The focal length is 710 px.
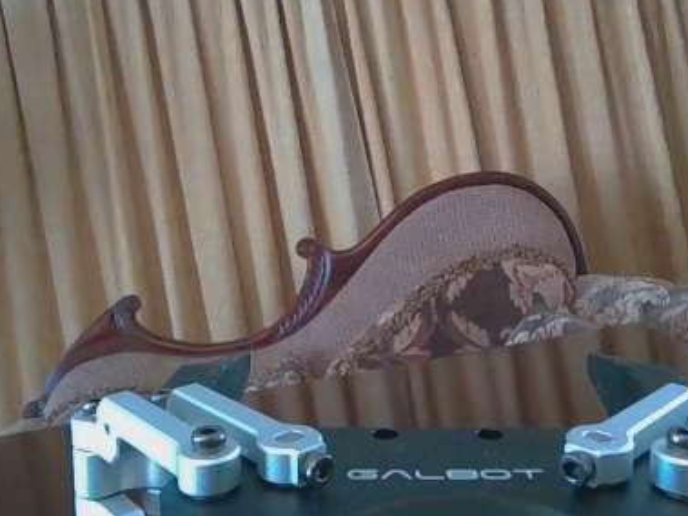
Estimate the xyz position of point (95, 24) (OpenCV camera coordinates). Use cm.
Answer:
(-91.5, -86.3, 260.9)

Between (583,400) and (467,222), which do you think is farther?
(467,222)

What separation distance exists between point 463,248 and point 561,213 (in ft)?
1.104

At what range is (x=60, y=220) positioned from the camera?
266.3 cm

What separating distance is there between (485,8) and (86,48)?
4.896ft

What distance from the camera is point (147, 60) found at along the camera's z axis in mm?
2620

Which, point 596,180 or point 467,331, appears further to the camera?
point 596,180

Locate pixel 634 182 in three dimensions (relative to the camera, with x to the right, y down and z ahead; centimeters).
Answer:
(110.0, -28.6, 261.3)

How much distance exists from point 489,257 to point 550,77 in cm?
107.0

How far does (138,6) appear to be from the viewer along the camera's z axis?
2.614 meters

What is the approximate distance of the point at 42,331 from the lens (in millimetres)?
2692

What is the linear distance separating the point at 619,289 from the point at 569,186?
3.270 feet

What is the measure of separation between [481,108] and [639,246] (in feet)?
2.607

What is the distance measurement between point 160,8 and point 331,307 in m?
1.338

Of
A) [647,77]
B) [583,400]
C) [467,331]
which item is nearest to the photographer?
[583,400]

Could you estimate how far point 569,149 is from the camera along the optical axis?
2621 mm

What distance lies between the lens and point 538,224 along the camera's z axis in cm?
205.9

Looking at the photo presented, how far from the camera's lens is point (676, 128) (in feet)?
8.575

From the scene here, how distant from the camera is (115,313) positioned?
215.0 cm

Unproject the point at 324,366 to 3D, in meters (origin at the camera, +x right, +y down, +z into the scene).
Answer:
(-0.052, 0.296, 2.008)

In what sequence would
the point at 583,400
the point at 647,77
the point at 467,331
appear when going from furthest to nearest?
the point at 647,77 → the point at 467,331 → the point at 583,400

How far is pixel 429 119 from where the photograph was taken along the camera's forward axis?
2644 mm

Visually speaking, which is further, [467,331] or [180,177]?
[180,177]
